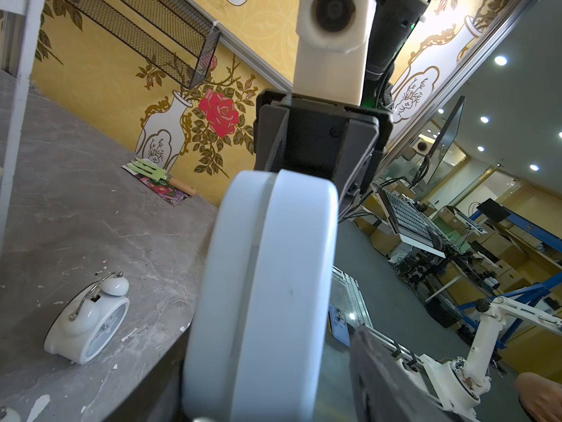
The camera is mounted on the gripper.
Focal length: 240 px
farther object (the spot at pixel 316,344 | the spot at pixel 120,72) - the spot at pixel 120,72
the spot at pixel 102,334 observed depth - 299 mm
3D dist the spot at pixel 316,344 to the spot at pixel 166,385 - 43 mm
depth order the spot at pixel 113,170 vs the spot at pixel 31,162 - farther - the spot at pixel 113,170
